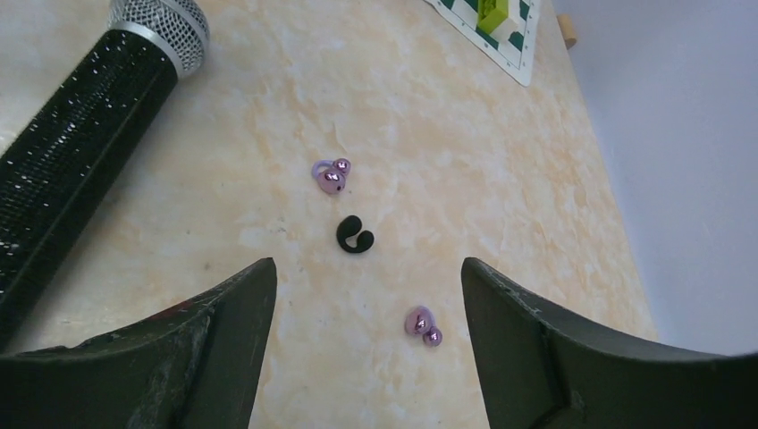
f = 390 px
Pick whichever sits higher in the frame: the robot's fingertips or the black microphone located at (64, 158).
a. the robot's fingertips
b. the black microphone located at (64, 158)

b.

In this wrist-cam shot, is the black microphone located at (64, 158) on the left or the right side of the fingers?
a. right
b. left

b.

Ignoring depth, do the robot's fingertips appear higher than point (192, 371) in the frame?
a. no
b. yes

b.

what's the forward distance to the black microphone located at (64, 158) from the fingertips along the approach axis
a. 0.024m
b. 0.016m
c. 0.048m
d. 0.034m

c.

